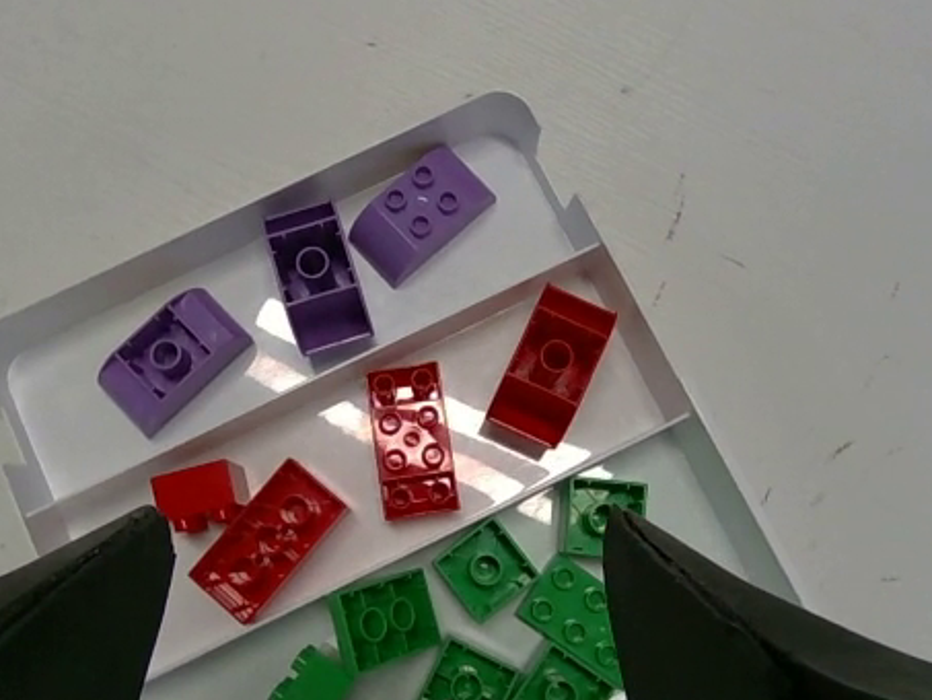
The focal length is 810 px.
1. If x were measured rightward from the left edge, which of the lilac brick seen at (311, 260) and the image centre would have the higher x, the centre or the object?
the centre
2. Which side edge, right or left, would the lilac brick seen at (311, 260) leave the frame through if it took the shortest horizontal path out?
left
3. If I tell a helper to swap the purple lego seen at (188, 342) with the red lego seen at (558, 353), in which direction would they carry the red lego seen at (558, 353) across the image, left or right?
left
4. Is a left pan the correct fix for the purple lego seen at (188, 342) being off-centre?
yes
